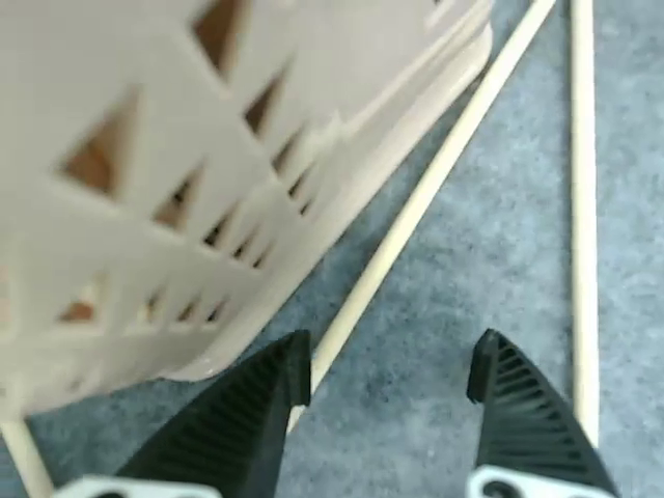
Prompt: How far back from the lens is the spot at (630, 266)? Reply in plain English.
Response: Measured from the camera, the spot at (630, 266) is 5.3 inches away.

Prompt: How far back from the lens is the spot at (632, 82)? Reply in plain English.
Response: Measured from the camera, the spot at (632, 82) is 5.6 inches away.

Prompt: How far back from the lens is the spot at (464, 354)? Reply in plain English.
Response: Measured from the camera, the spot at (464, 354) is 5.4 inches away.

Prompt: How far back from the lens is the spot at (402, 397)? Reply in plain English.
Response: Measured from the camera, the spot at (402, 397) is 5.3 inches away.

Prompt: How far back from the lens is the spot at (621, 317)? Reply in plain English.
Response: Measured from the camera, the spot at (621, 317) is 5.2 inches away.

Prompt: How far back from the lens is the spot at (589, 234)? Reply in plain English.
Response: Measured from the camera, the spot at (589, 234) is 5.4 inches away.

Prompt: From where this photo was taken, how far away is the spot at (372, 434)? Reply in plain English.
Response: The camera sees the spot at (372, 434) at a depth of 5.3 inches.

Prompt: Can you estimate how far the spot at (402, 397) is from the spot at (632, 82)? Reply in plain English.
Response: The spot at (632, 82) and the spot at (402, 397) sit about 4.6 inches from each other.

